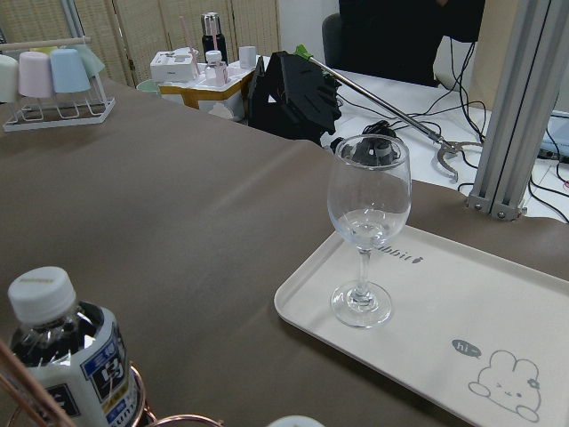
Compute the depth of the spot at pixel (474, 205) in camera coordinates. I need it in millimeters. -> About 597 millimeters from the camera.
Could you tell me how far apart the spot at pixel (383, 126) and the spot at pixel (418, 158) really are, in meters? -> Roughly 0.174 meters.
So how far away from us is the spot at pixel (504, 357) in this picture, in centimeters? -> It's 40.8 centimeters away.
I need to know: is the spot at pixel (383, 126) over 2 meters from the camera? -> No.
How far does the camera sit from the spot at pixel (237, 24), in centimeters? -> I'd estimate 231.4 centimeters.
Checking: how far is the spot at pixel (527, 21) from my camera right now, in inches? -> Approximately 17.6 inches.
